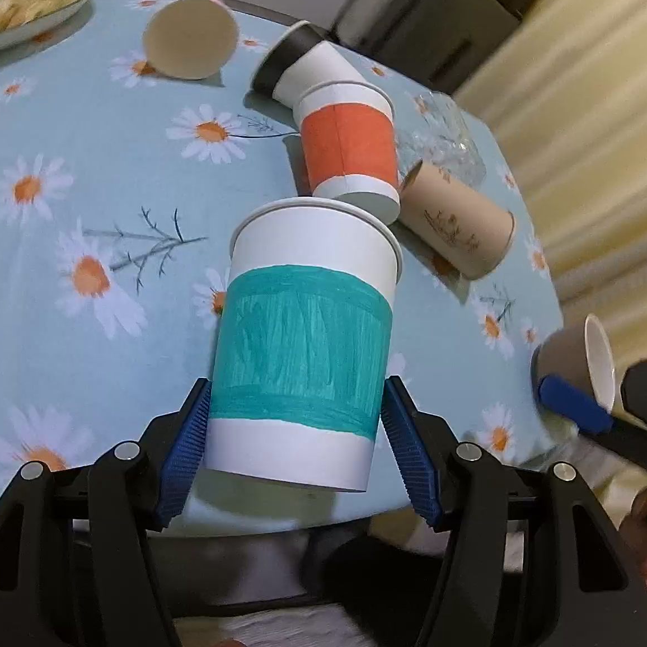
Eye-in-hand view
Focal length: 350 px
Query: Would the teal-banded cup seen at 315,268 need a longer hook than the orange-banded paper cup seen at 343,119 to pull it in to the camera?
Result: no
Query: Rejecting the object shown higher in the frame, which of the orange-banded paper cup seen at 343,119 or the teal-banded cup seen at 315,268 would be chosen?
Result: the teal-banded cup
